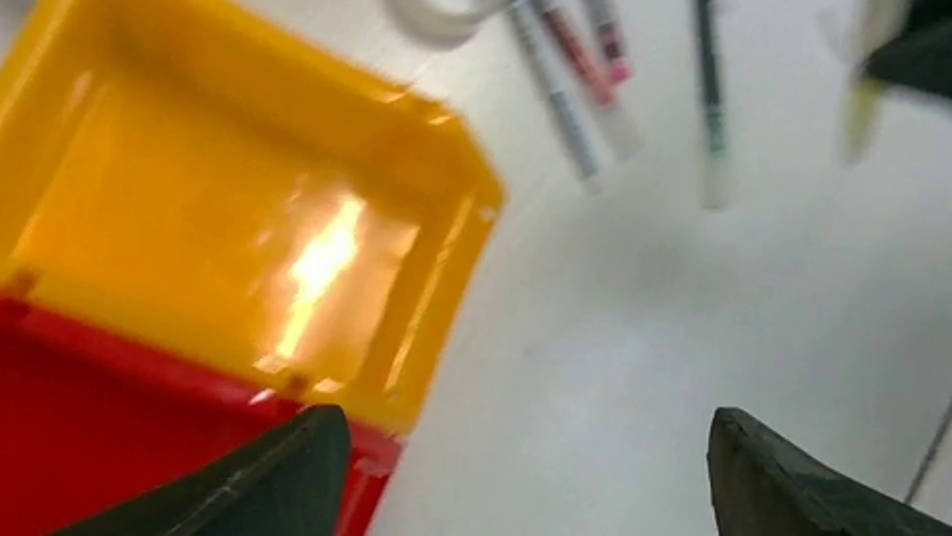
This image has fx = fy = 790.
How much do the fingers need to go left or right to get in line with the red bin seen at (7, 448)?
It comes to 8.0 inches left.
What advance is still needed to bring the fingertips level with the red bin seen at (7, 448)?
I'd say 2.9 inches.
